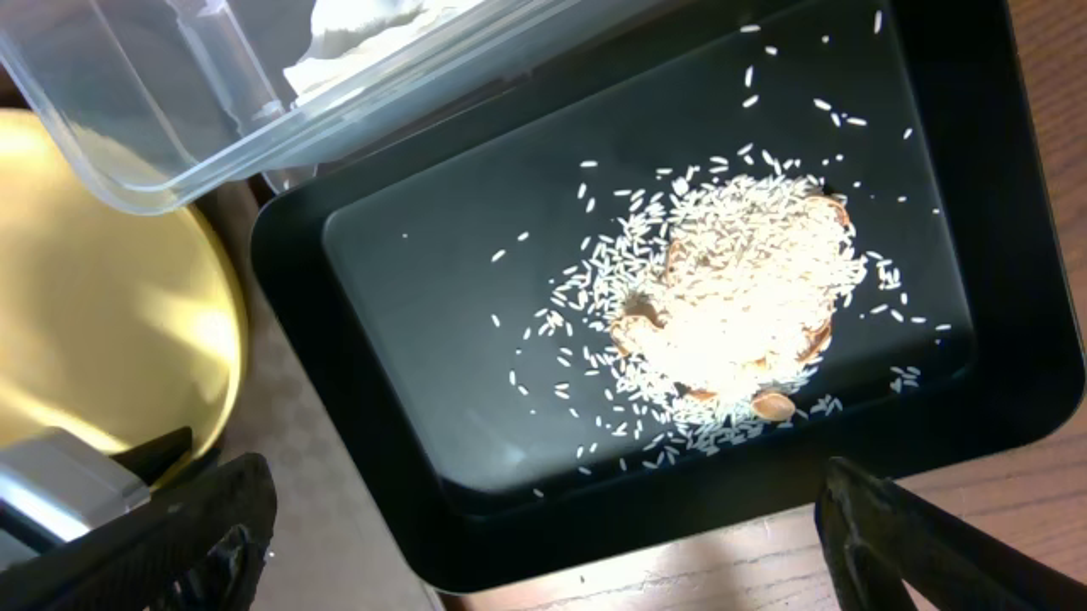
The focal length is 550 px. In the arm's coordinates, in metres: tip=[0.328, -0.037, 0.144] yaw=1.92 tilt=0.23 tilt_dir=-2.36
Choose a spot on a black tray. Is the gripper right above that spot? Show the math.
Black tray: pixel (376, 243)
Going straight down, the gripper lands at: (574, 307)
Offset right in the picture ~ -0.089 m
Offset up in the picture ~ 0.027 m
Picture right, in the arm's axes = (cos(yaw), sin(yaw)) = (cos(1.92), sin(1.92)) = (-0.342, 0.940)
Picture up, in the arm's axes = (-sin(yaw), cos(yaw)) = (-0.940, -0.342)
Move = offset right * picture right + offset up * picture up = -0.089 * (-0.342, 0.940) + 0.027 * (-0.940, -0.342) = (0.005, -0.093) m
New position = tip + move = (0.328, -0.037) + (0.005, -0.093) = (0.333, -0.130) m
Length of the move = sqrt(0.005**2 + (-0.093)**2) = 0.093 m
Lined up (within 0.02 m)? 0.093 >= 0.02, so no
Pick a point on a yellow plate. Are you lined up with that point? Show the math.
Yellow plate: pixel (123, 313)
Going straight down, the gripper lands at: (574, 307)
Offset right in the picture ~ -0.224 m
Offset up in the picture ~ -0.010 m
Picture right, in the arm's axes = (cos(yaw), sin(yaw)) = (cos(1.92), sin(1.92)) = (-0.342, 0.940)
Picture up, in the arm's axes = (-sin(yaw), cos(yaw)) = (-0.940, -0.342)
Move = offset right * picture right + offset up * picture up = -0.224 * (-0.342, 0.940) + (-0.010) * (-0.940, -0.342) = (0.086, -0.207) m
New position = tip + move = (0.328, -0.037) + (0.086, -0.207) = (0.414, -0.244) m
Length of the move = sqrt(0.086**2 + (-0.207)**2) = 0.224 m
Lined up (within 0.02 m)? 0.224 >= 0.02, so no
